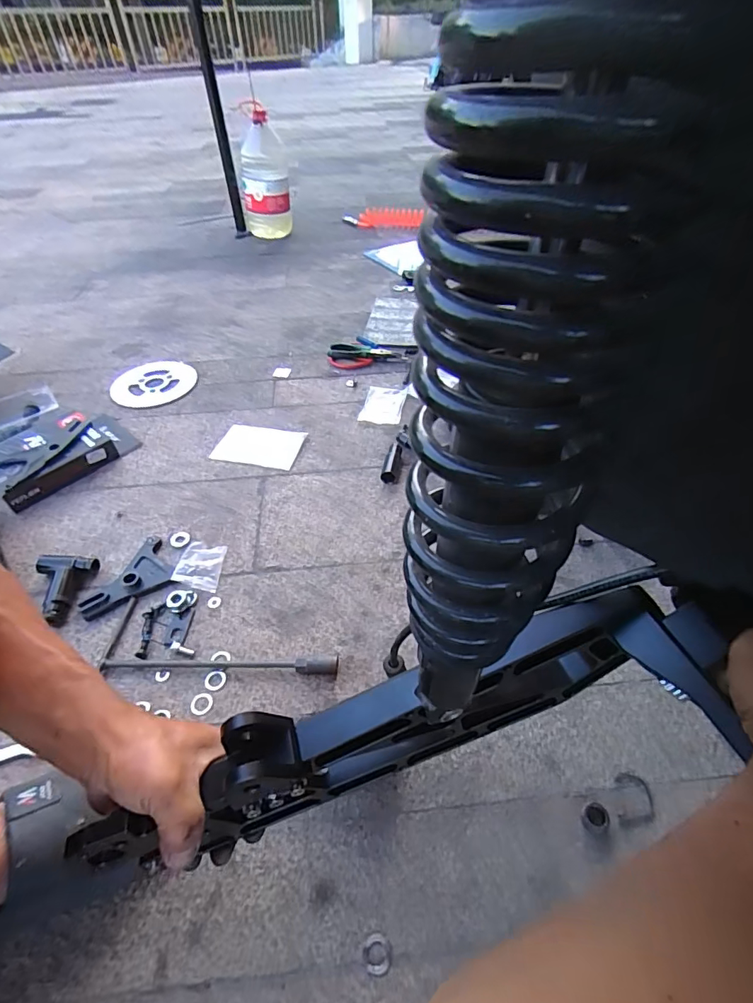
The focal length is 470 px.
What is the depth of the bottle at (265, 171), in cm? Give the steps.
Opposite edges: (256, 103), (270, 240)
Physical size ≈ 42.9 cm
Size in the image = sqrt((270 - 256)^2 + (240 - 103)^2) = 138 px
Distance = focal length * physical size / size in the image = 470 * 42.9 / 138 = 146.1 cm
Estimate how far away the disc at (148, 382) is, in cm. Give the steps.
Opposite edges: (110, 399), (197, 372)
Physical size ≈ 18.5 cm
Size in the image = sqrt((197 - 110)^2 + (399 - 372)^2) = 91 px
Distance = focal length * physical size / size in the image = 470 * 18.5 / 91 = 95.5 cm
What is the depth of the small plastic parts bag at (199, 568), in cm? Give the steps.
Opposite edges: (201, 543), (189, 589)
Physical size ≈ 6.5 cm
Size in the image = sqrt((201 - 189)^2 + (589 - 543)^2) = 48 px
Distance = focal length * physical size / size in the image = 470 * 6.5 / 48 = 63.6 cm
